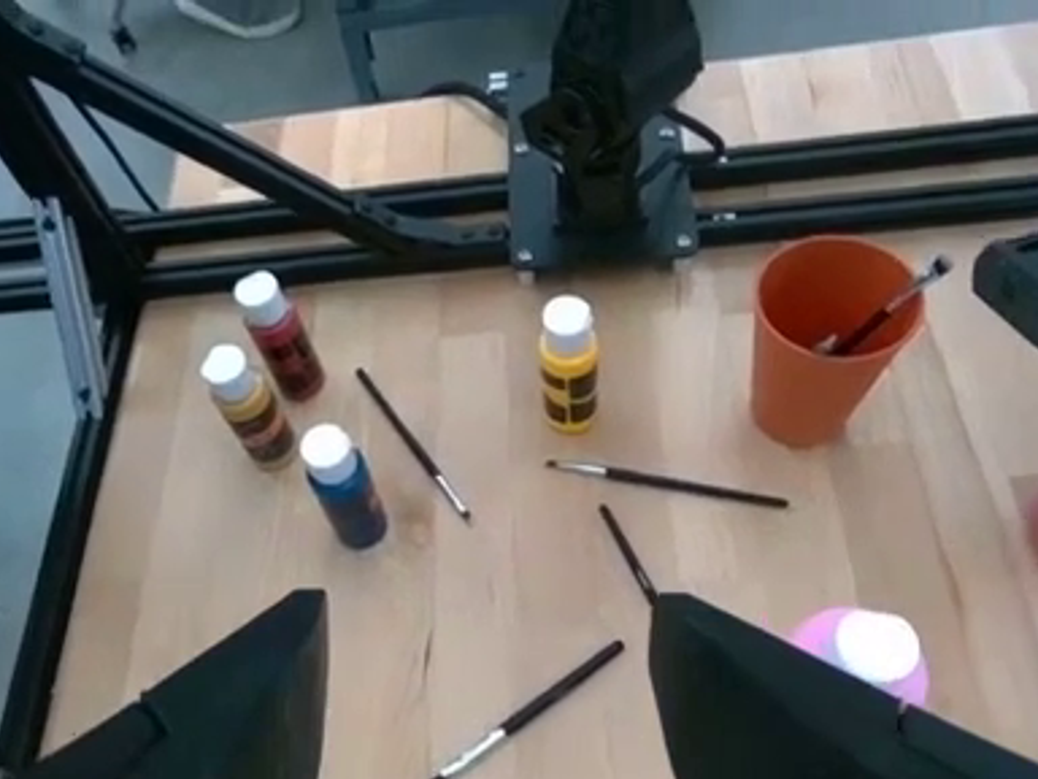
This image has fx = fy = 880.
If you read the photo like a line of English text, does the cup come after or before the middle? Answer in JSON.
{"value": "after"}
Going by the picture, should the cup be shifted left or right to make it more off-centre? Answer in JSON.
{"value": "right"}
